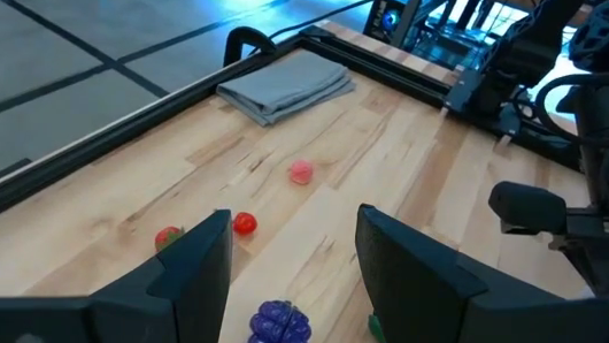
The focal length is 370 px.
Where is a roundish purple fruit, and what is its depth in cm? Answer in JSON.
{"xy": [280, 324], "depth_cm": 29.0}
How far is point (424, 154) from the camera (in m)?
0.564
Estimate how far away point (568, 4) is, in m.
0.494
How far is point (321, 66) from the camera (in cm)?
69.1
